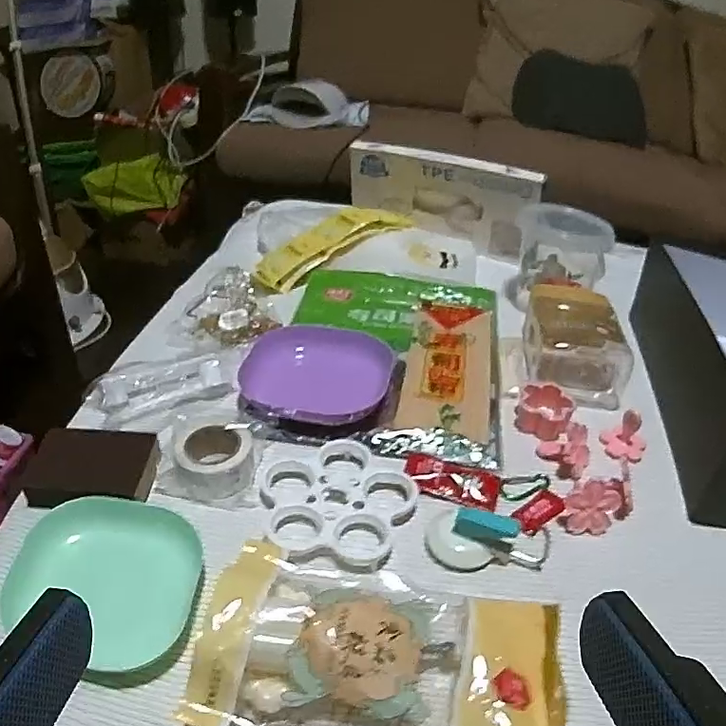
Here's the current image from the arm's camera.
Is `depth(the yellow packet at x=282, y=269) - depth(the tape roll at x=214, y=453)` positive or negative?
Positive.
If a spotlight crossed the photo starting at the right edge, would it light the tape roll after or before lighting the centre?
After.
